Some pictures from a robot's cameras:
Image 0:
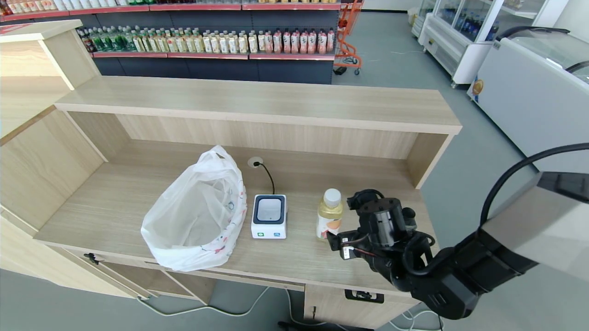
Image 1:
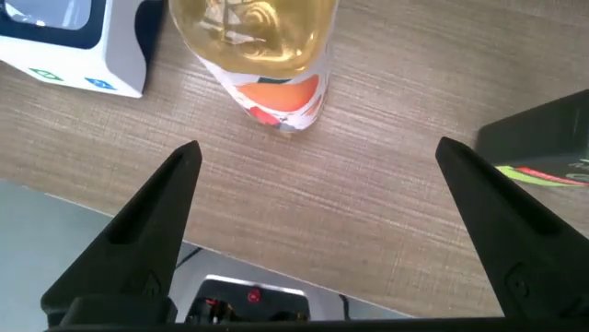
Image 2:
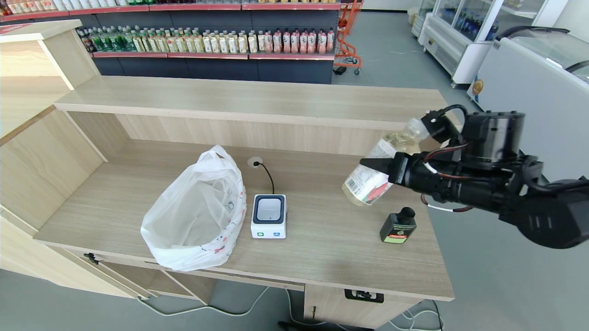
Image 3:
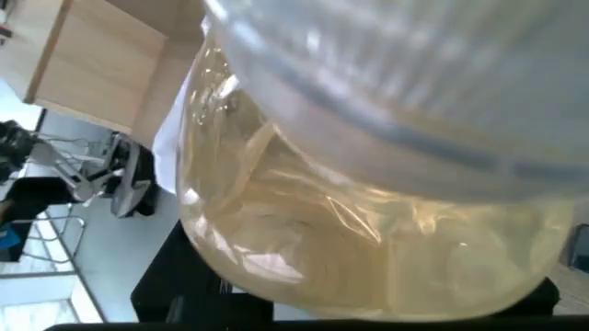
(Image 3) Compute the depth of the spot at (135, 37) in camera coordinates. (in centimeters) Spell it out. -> Eighty-five centimetres
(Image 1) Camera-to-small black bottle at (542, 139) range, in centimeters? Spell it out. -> Seventeen centimetres
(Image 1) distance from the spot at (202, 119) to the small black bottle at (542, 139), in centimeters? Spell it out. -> Twenty-three centimetres
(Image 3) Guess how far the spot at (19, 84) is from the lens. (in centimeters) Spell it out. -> Seventy-eight centimetres
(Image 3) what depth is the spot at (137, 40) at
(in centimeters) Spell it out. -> Eighty-six centimetres
